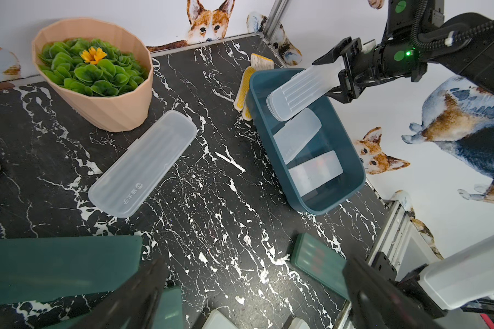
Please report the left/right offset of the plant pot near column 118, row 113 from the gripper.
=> Left by 22 cm.
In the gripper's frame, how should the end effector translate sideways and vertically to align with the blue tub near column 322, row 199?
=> Right by 16 cm; down by 20 cm.
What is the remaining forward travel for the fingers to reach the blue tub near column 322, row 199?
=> Around 31 cm.
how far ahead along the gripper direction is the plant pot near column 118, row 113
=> Around 23 cm.
